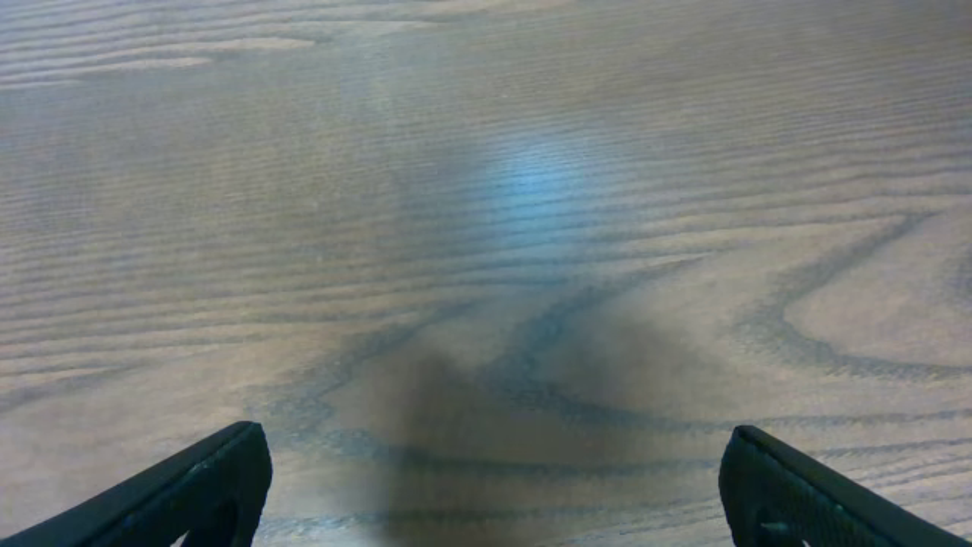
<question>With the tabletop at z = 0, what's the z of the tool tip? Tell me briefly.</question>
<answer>I'd estimate 3.9 in.</answer>
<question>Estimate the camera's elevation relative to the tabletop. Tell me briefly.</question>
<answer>It's 7.9 in up.</answer>
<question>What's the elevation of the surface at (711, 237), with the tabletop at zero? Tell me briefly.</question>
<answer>Its height is 0.0 in.</answer>
